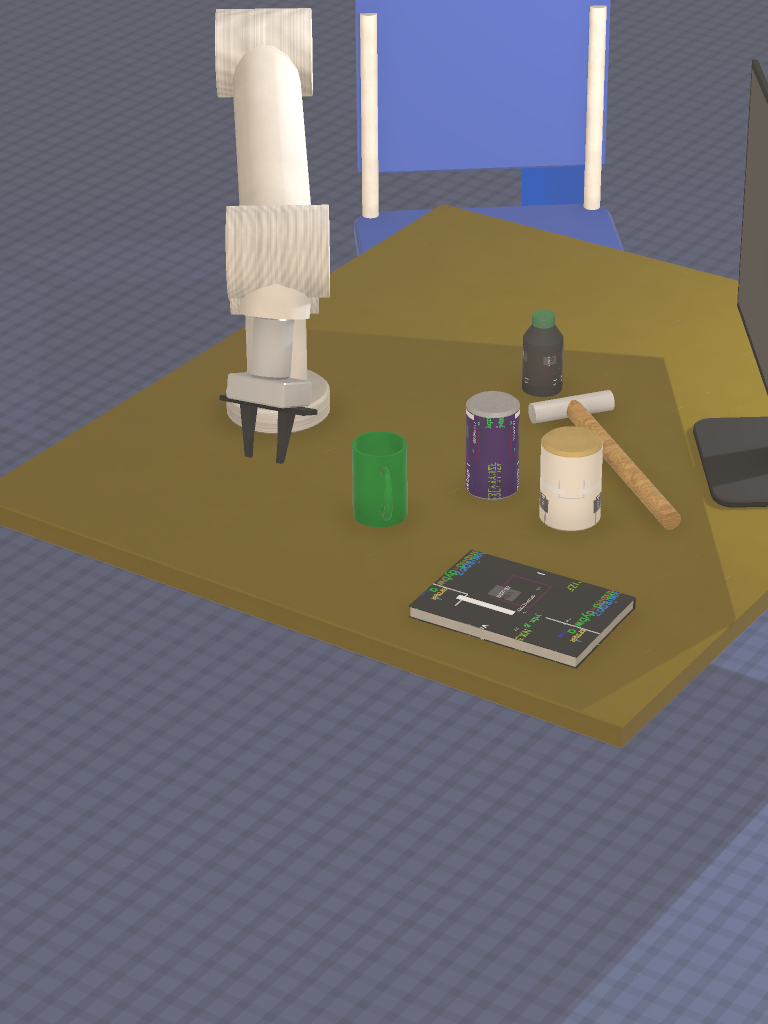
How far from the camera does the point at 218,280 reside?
5.626m

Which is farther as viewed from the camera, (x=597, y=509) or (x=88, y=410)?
(x=88, y=410)

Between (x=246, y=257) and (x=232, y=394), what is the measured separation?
16.5 centimetres

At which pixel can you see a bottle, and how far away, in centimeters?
(542,356), 365.5 centimeters

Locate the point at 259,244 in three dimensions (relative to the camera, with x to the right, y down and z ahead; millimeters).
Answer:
(-134, -289, 3019)

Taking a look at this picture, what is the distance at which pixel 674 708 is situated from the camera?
427.6 centimetres

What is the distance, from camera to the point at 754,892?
12.724 ft

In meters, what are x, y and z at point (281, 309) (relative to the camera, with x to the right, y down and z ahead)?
(-0.112, -0.220, 3.043)

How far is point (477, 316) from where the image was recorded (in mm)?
3897

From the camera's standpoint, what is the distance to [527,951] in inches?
148.42

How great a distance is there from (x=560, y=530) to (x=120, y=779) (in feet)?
3.382

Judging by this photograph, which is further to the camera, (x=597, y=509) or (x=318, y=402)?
(x=318, y=402)

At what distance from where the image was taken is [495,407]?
339.7 cm

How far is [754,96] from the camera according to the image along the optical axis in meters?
3.535

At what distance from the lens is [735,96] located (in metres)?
6.475

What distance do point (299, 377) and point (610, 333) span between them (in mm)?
492

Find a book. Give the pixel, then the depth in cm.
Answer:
[523,608], 319.7 cm

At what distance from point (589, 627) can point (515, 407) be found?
358mm

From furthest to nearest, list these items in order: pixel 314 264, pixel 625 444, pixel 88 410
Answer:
1. pixel 88 410
2. pixel 625 444
3. pixel 314 264
